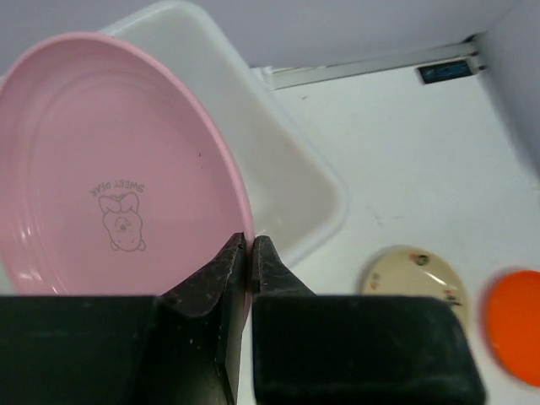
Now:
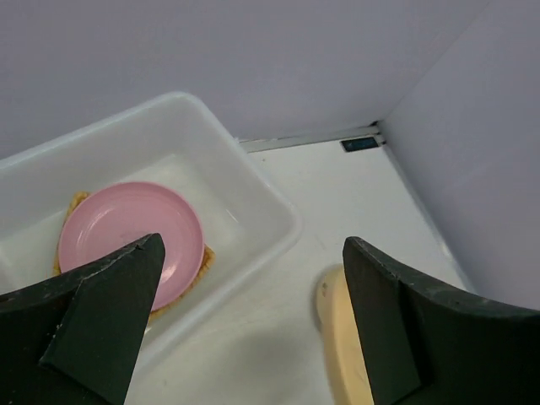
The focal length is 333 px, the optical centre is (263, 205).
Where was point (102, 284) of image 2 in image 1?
on the gripper
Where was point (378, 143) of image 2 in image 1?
[472, 70]
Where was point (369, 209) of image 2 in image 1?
[449, 168]
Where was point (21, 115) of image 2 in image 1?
out of view
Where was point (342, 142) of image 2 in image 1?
[420, 69]
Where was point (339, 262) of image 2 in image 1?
[399, 243]
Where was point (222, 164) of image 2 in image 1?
[238, 109]
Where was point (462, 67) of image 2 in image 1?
out of view
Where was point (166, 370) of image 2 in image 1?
hidden
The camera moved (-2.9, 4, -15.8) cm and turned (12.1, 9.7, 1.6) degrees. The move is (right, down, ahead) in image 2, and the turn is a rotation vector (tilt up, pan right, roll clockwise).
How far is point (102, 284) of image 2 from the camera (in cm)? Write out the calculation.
Same point in image 1: it moves with the camera, so can't triangulate
Depth ≈ 9.7 cm
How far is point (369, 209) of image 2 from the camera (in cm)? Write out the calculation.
Same point in image 1: (449, 168)
Lens distortion: small
With the camera's turn undone = (449, 168) rotated by (-12.1, -9.7, -1.6) degrees = (380, 235)
Disparity in y = 235 − 209 = 26 px
Pixels from centre = 235 − 205 = 30 px
Depth = (focal length × move down − pixels from centre × move ahead) / disparity = (333 × 4 − 30 × (-15.8)) / 26 = (1332 − (-474)) / 26 = 1806 / 26 = 69.5 cm
